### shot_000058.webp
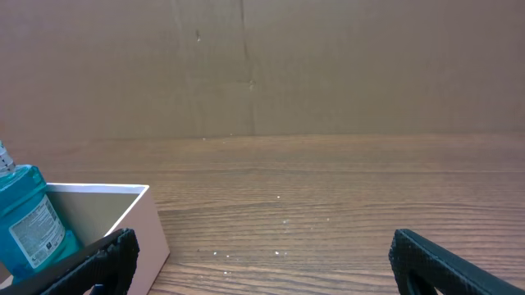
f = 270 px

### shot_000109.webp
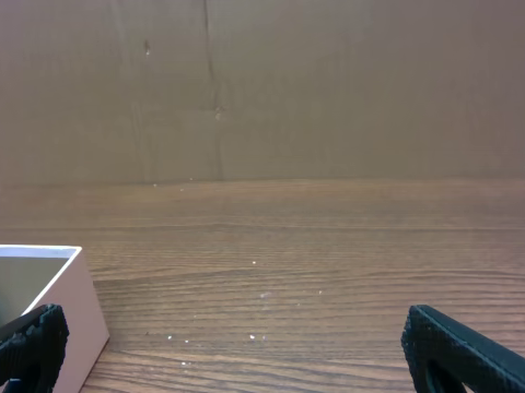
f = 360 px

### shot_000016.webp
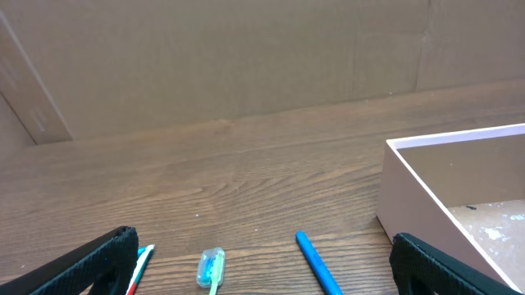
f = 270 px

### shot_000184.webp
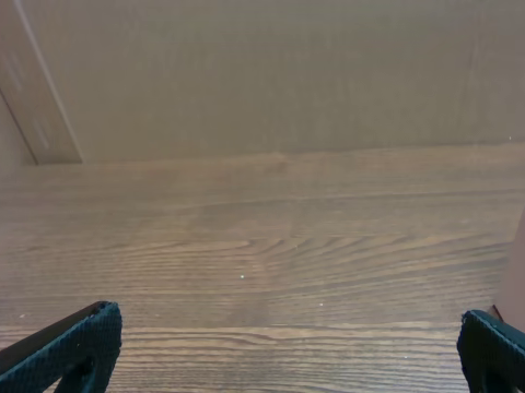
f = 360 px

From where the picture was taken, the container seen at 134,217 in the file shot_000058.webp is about 264 millimeters away.
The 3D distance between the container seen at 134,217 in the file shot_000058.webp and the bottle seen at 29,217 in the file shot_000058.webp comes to 111 millimeters.
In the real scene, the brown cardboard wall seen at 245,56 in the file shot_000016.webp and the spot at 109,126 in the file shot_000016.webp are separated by 348 millimeters, point to point.
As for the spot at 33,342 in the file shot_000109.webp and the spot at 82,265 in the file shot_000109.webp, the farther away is the spot at 82,265 in the file shot_000109.webp.
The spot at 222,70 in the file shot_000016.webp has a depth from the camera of 554 millimeters.
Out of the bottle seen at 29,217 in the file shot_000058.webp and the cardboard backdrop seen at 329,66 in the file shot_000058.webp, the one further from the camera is the cardboard backdrop.
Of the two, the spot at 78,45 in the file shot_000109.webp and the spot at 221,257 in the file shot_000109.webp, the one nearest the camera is the spot at 221,257 in the file shot_000109.webp.
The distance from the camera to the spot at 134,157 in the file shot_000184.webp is 647 millimeters.
